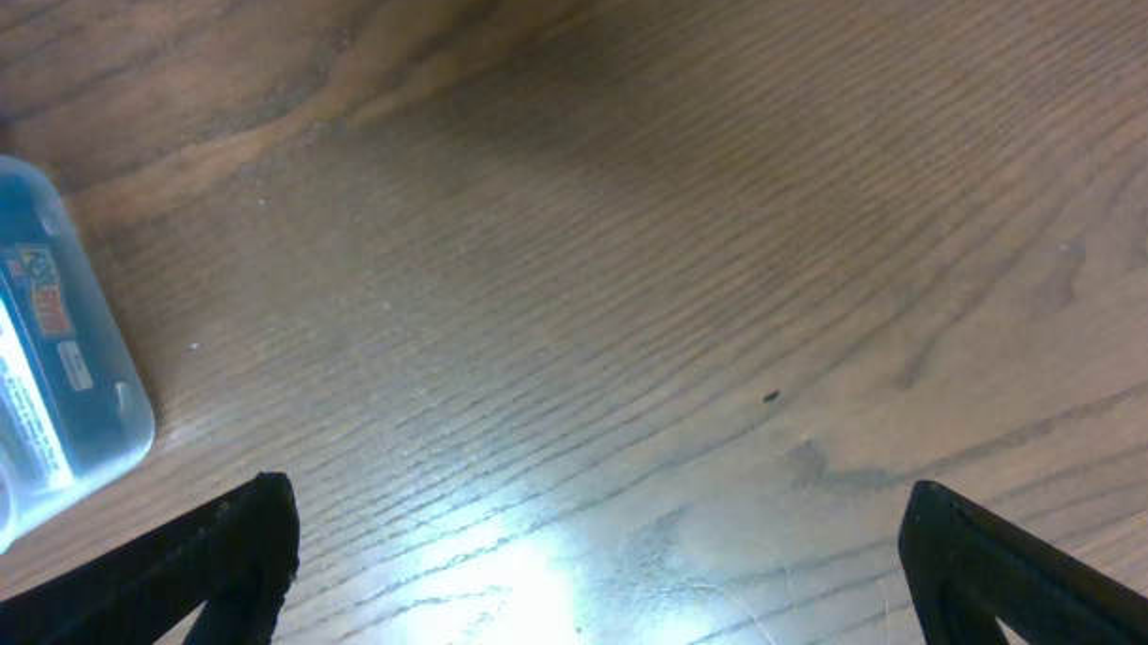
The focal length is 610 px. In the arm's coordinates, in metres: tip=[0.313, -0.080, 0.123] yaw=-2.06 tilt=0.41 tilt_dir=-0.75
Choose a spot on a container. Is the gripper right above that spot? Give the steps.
Container: at (78, 419)
Where the gripper would land: (560, 385)
Offset right in the image ≈ -0.150 m
Offset up in the image ≈ -0.004 m
Image right, in the arm's axes = (cos(yaw), sin(yaw)) = (cos(-2.06), sin(-2.06)) = (-0.470, -0.883)
Image up, in the arm's axes = (-sin(yaw), cos(yaw)) = (0.883, -0.470)
Move = offset right × image right + offset up × image up = -0.150 × (-0.470, -0.883) + (-0.004) × (0.883, -0.470) = (0.067, 0.134) m
Goal = tip + move = (0.313, -0.080) + (0.067, 0.134) = (0.380, 0.054) m
Distance to move = √(0.067² + 0.134²) = 0.150 m
Lined up (within 0.02 m)? 0.150 ≥ 0.02, so no
